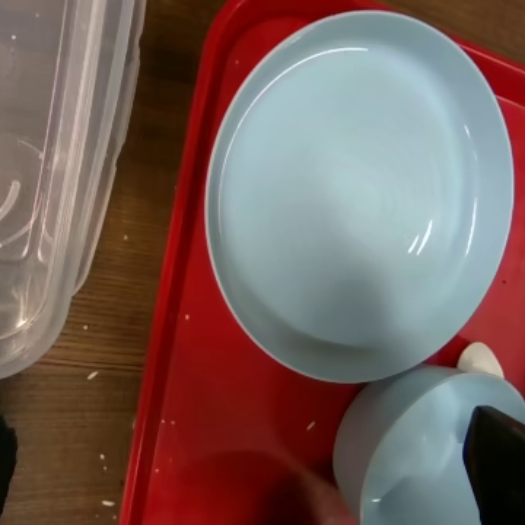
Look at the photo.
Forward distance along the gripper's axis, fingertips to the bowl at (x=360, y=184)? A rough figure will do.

0.18 m.

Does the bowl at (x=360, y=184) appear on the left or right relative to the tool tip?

Right.

